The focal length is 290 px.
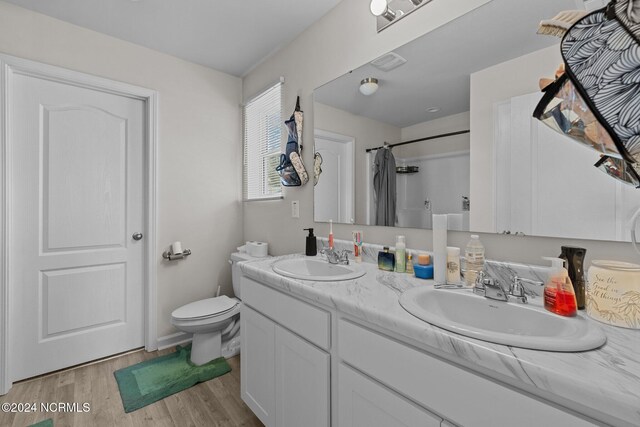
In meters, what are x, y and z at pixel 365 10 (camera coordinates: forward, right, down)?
(1.57, 0.25, -1.11)

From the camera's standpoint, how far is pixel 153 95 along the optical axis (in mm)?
2246

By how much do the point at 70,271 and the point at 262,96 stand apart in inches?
75.9

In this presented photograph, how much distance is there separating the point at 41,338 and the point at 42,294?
0.95 ft

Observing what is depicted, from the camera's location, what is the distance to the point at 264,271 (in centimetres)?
133

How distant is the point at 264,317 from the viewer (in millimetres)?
1338

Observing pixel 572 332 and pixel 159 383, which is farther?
pixel 159 383

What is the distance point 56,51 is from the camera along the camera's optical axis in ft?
6.24

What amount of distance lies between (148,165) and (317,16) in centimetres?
164

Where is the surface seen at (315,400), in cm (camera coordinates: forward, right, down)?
(105, -2, 69)

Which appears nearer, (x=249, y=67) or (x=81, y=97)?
(x=81, y=97)

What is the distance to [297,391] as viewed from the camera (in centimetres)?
114

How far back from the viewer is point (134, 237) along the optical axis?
2229 millimetres

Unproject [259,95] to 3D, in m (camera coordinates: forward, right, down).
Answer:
(2.44, -0.51, -1.00)

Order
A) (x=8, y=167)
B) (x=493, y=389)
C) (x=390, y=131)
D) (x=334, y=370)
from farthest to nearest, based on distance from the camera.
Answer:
(x=8, y=167)
(x=390, y=131)
(x=334, y=370)
(x=493, y=389)

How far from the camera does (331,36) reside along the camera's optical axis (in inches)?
70.2

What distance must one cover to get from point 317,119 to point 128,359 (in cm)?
222

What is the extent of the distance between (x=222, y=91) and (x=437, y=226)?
2.32 meters

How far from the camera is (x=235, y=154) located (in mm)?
2686

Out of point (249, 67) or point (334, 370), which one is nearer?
point (334, 370)

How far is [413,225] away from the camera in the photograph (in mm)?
1369

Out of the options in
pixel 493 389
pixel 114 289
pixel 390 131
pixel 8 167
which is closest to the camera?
pixel 493 389

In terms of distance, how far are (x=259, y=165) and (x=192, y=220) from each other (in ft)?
2.42
